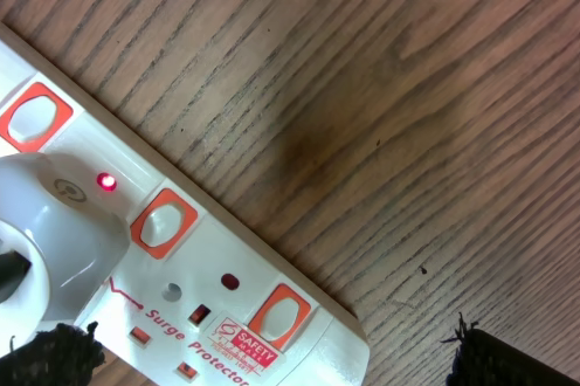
Question: Is the gripper currently to the right of the small red light at (106, 180), so that it must move left?
Answer: Yes

Question: Left of the end effector or right of it, where's the white socket strip?
Answer: Left

Question: In the direction the gripper is pointing, how far off is the white socket strip? Roughly is fine. Don't use digits.
Answer: Thirty-eight millimetres

Question: What is the depth gap between the gripper fingertips and the small red light at (106, 180), along the approach direction only? Roughly is fine. Don't use digits.
Answer: Fifty millimetres

